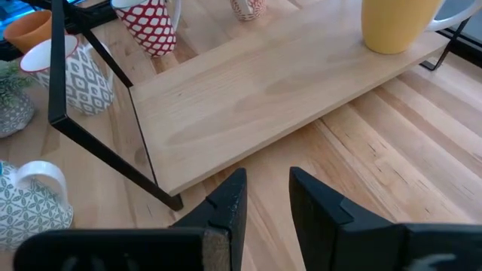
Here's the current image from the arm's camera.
Which half of the photo could you skip when looking for the yellow glazed mug at <395, 19>, left or right? Left.
Someone who gets it wrong says the yellow glazed mug at <395, 19> is on which side of the gripper in the camera view, right or left? Left.
